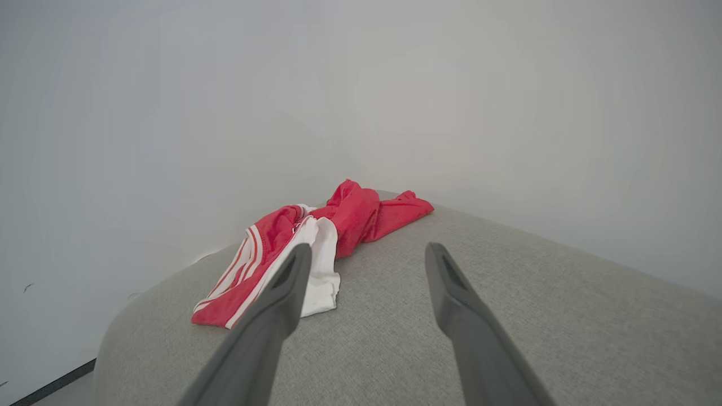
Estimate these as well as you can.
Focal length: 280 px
I'd like the distance from the camera to the spot at <315, 134>. -> The spot at <315, 134> sits about 99.6 cm away.
What's the camera's distance to the spot at <101, 238>? -> About 73.8 cm.
Depth to the spot at <604, 108>, please. -> 33.6 cm.
What's the range from the camera to the spot at <437, 163>? -> Estimated at 61.3 cm.
How far does the camera sit from the spot at <82, 248>? -> I'd estimate 72.0 cm.
Is the spot at <294, 62> farther from the camera than the spot at <306, 190>, or is it the other way around? -> Looks like the spot at <306, 190>.
Could you tell me how far apart the spot at <306, 190> and the spot at <604, 108> really are? -> Around 87.7 cm.
